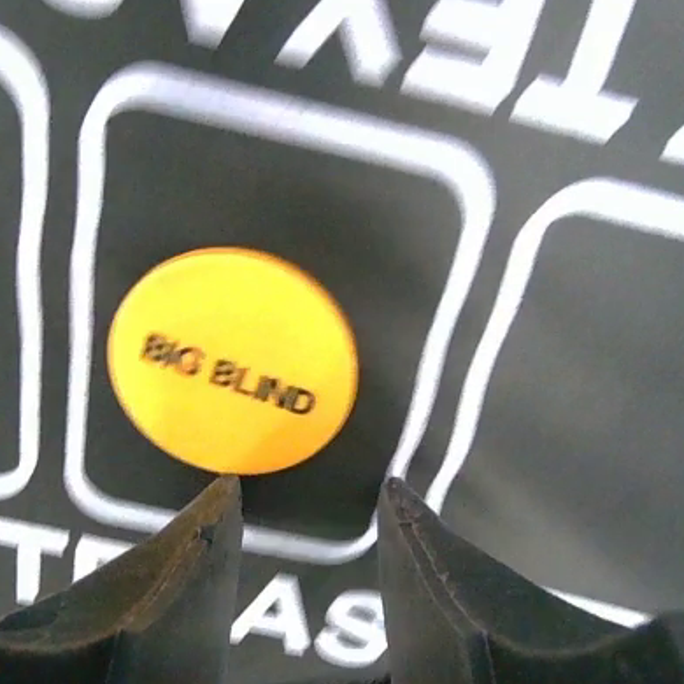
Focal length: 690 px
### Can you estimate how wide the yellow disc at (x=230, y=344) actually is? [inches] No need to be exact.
about 2in

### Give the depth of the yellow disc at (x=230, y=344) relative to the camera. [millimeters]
about 129mm

